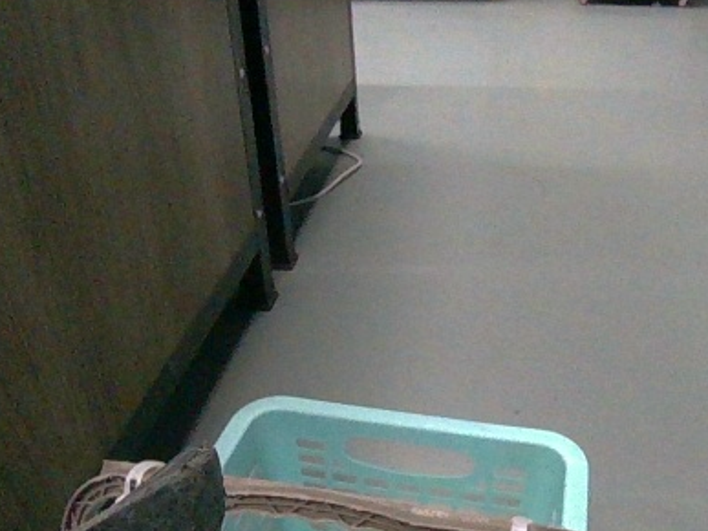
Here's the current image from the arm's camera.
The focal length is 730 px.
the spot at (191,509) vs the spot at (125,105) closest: The spot at (191,509).
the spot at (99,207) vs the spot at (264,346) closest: The spot at (99,207).
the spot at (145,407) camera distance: 0.727 m.
